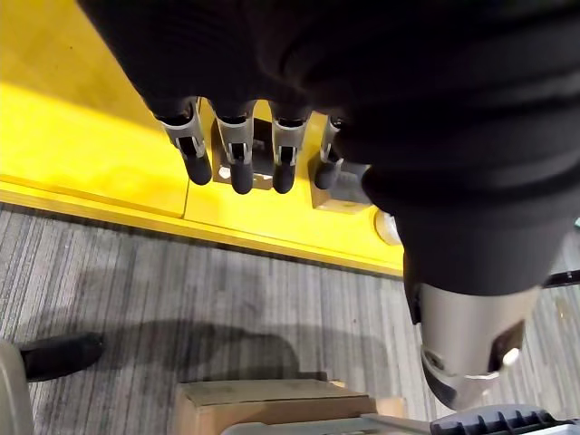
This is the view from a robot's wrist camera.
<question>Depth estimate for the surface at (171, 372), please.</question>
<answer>51.4 cm.</answer>
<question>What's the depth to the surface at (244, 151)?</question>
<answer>15.4 cm.</answer>
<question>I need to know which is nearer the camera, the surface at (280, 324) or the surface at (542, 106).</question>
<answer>The surface at (542, 106).</answer>
